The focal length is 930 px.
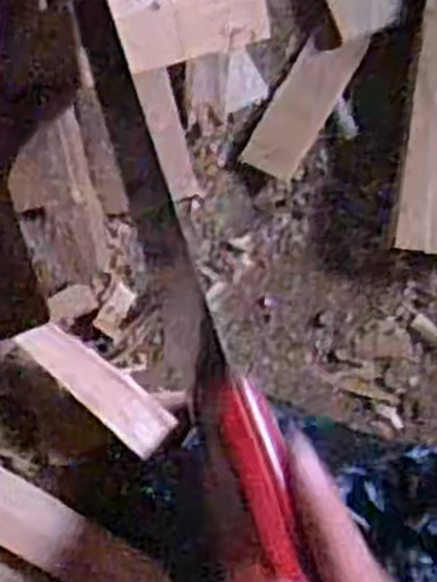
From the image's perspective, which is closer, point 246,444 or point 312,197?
point 246,444

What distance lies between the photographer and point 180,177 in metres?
0.517

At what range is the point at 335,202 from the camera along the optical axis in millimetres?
523

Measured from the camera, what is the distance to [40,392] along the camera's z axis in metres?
0.508

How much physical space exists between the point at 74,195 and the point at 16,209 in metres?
0.030

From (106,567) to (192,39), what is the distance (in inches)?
11.48

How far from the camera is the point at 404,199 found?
1.636 feet

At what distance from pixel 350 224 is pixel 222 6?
171 millimetres

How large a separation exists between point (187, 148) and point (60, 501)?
20.9 centimetres

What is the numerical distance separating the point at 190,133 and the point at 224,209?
4.7 centimetres

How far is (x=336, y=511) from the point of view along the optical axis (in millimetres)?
323

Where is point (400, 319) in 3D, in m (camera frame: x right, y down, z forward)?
(0.101, 0.016, 0.518)

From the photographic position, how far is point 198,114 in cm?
51.4

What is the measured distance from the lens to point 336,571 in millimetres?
322

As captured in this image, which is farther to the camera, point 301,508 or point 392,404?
point 392,404

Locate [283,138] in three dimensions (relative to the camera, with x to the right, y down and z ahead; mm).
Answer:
(36, -84, 518)

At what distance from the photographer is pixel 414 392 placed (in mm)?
516

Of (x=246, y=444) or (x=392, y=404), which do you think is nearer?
(x=246, y=444)

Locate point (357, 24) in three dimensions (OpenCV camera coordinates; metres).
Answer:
(0.076, -0.145, 0.511)

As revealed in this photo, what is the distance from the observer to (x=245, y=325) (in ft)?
1.705
